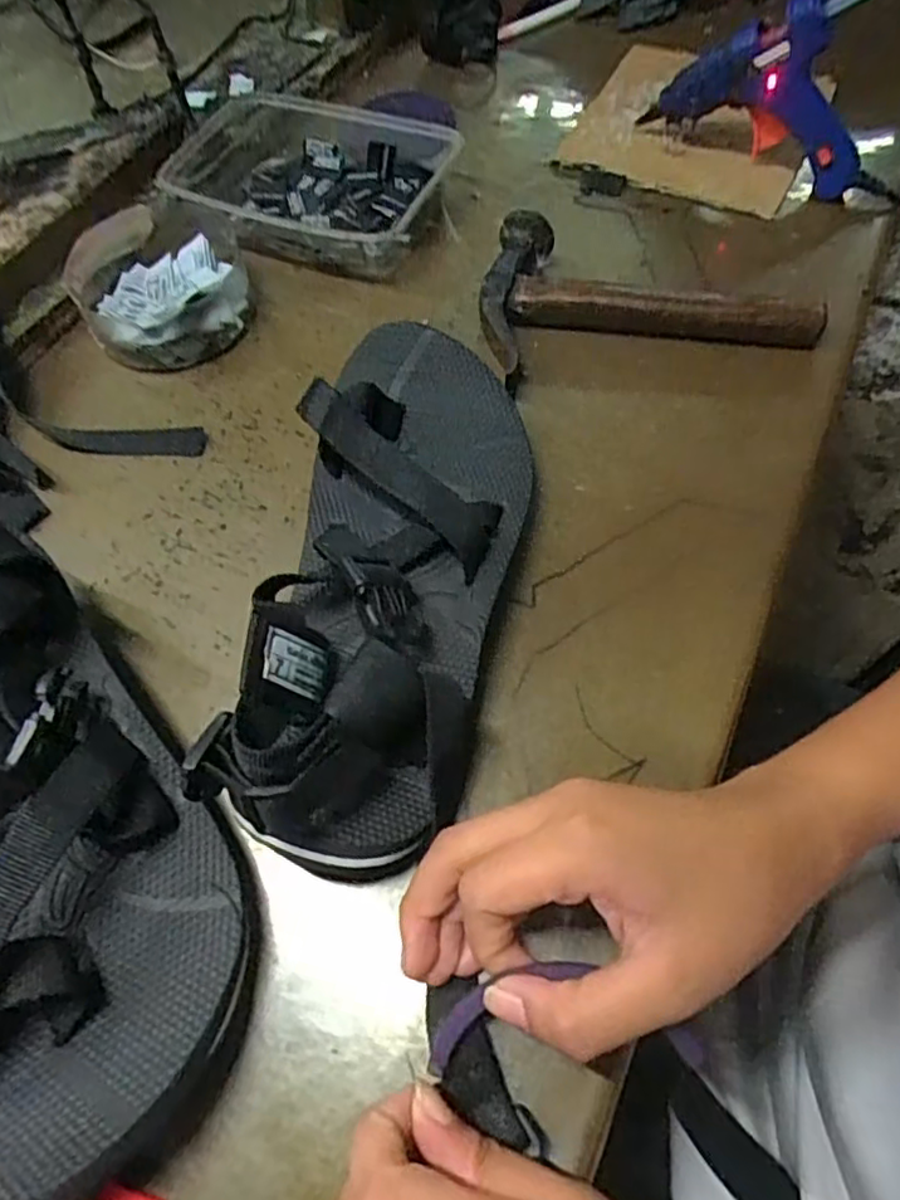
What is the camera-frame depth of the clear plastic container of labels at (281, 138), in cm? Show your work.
Opposite edges: (170, 156), (436, 214)
True span across the view: about 17.6 cm
Span in the image = sqrt((436 - 170)^2 + (214 - 156)^2) = 272 px
Focal length: about 730 px
Distance = focal length * true span / span in the image = 730 * 17.6 / 272 = 47.2 cm
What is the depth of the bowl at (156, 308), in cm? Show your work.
Opposite edges: (120, 210), (205, 363)
True span across the view: about 10.3 cm
Span in the image = sqrt((205 - 120)^2 + (363 - 210)^2) = 175 px
Distance = focal length * true span / span in the image = 730 * 10.3 / 175 = 43.0 cm
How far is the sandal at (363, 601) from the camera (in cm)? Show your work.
Opposite edges: (459, 341), (295, 862)
True span across the view: about 23.3 cm
Span in the image = sqrt((459 - 295)^2 + (862 - 341)^2) = 546 px
Distance = focal length * true span / span in the image = 730 * 23.3 / 546 = 31.2 cm
